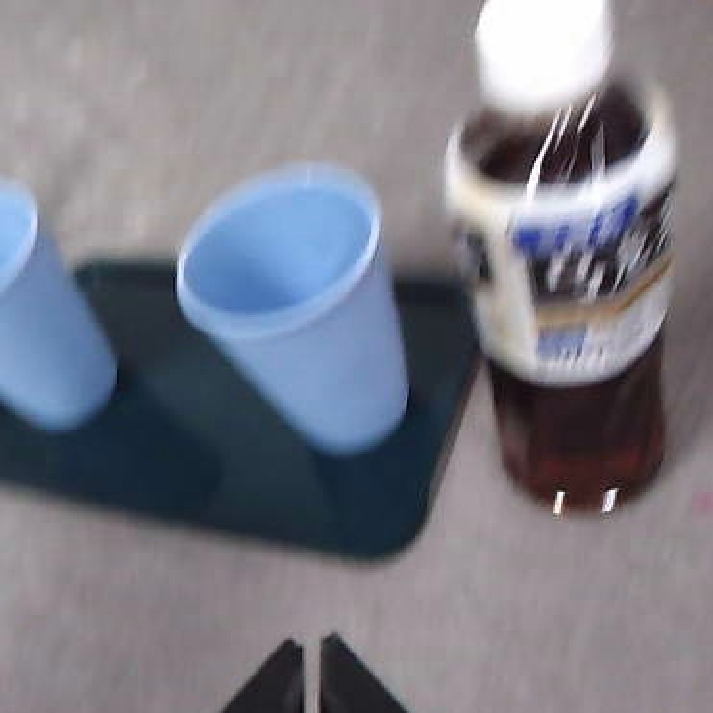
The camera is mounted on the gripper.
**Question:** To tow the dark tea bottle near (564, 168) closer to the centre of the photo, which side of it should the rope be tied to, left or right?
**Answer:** Left

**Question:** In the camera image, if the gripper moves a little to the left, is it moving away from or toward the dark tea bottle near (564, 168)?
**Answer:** Away from

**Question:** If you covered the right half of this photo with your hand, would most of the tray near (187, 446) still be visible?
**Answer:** Yes

